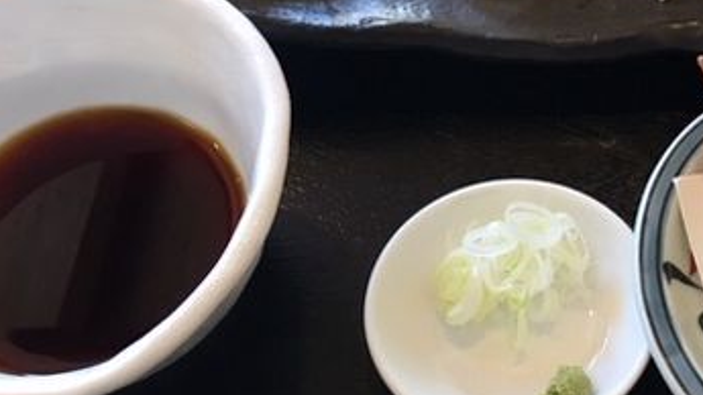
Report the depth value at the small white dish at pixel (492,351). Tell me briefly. It's roughly 521 mm from the lens.
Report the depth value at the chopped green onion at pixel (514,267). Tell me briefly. It's roughly 522 mm from the lens.
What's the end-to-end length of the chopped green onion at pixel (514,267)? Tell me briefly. Probably 49 mm.
